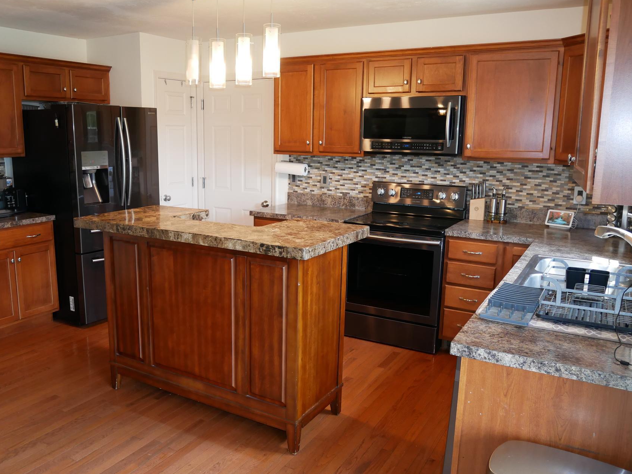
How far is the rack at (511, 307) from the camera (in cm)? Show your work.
Edge pixels: (479, 317), (543, 289)
Real size ≈ 26.4 cm
Size in pixels = sqrt((543 - 479)^2 + (317 - 289)^2) = 70 px
Focal length ≈ 530 px
Depth = focal length * real size / size in pixels = 530 * 26.4 / 70 = 199.9 cm
